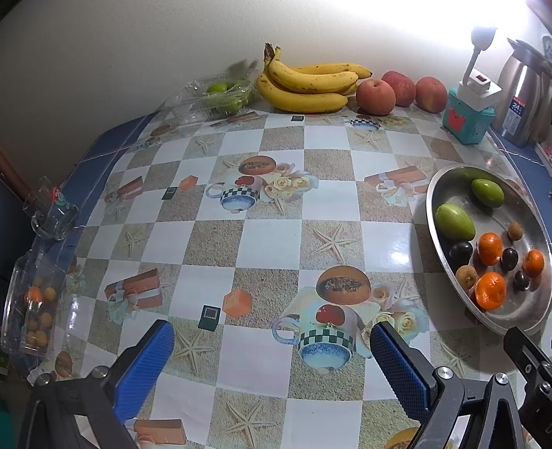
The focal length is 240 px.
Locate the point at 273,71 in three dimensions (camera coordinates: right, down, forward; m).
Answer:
(-0.003, -0.282, 0.368)

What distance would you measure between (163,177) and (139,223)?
0.090 meters

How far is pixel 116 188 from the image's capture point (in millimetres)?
364

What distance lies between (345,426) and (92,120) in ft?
3.035

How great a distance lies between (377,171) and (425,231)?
0.103 metres

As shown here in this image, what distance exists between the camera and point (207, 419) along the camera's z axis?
0.501 feet

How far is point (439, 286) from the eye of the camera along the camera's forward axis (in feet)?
0.639

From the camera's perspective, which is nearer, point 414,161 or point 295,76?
point 414,161

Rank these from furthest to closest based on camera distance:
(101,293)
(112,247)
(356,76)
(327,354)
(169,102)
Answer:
(169,102) > (356,76) > (112,247) > (101,293) > (327,354)

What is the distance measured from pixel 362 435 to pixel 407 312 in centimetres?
12.1

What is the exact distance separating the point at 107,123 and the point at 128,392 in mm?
794

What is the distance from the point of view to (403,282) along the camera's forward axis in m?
0.206

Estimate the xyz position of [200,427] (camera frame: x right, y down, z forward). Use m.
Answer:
(-0.069, 0.182, 0.147)

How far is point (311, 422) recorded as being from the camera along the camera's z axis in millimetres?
145

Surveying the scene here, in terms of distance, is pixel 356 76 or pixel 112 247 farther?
pixel 356 76

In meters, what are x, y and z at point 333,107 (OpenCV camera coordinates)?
(0.101, -0.207, 0.370)

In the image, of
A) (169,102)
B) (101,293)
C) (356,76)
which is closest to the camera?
(101,293)

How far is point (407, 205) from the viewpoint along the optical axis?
0.837ft

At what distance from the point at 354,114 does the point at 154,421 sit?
20.50 inches

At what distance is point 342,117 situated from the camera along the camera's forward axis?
0.372 m

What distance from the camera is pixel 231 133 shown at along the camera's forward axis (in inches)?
14.98

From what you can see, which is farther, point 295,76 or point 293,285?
point 295,76

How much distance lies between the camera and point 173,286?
0.782ft
